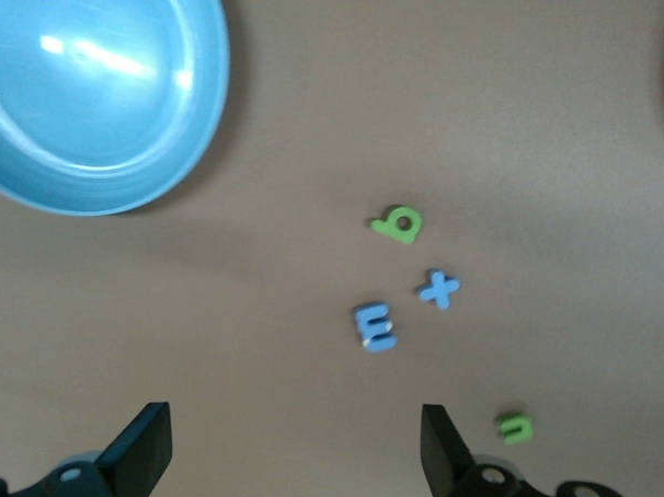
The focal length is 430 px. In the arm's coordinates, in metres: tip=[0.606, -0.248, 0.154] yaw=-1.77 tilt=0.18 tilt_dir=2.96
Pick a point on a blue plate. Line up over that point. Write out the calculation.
Blue plate: pixel (98, 95)
Spot straight below the gripper: (307, 292)
Error right in the image ≈ -0.132 m
Error up in the image ≈ 0.143 m
Image right, in the arm's axes = (cos(yaw), sin(yaw)) = (cos(-1.77), sin(-1.77)) = (-0.198, -0.980)
Image up, in the arm's axes = (-sin(yaw), cos(yaw)) = (0.980, -0.198)
Move = error right × image right + error up × image up = -0.132 × (-0.198, -0.980) + 0.143 × (0.980, -0.198) = (0.166, 0.101) m
Target = tip + move = (0.606, -0.248) + (0.166, 0.101) = (0.772, -0.147) m
Length of the move = √(0.166² + 0.101²) = 0.194 m
Lined up already (within 0.02 m)? 0.194 ≥ 0.02, so no
